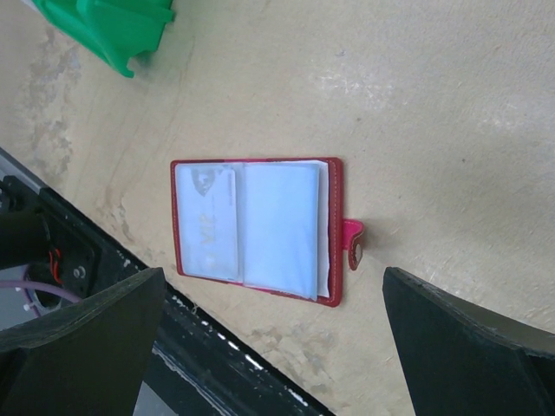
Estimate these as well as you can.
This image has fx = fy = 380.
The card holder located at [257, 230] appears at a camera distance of 282 mm.
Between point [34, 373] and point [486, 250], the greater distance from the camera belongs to point [486, 250].
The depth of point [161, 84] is 331 mm.
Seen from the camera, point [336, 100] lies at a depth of 250 mm.
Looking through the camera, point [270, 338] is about 304 mm away.
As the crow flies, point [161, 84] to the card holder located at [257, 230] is 160 mm.
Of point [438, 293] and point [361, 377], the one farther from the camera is point [361, 377].
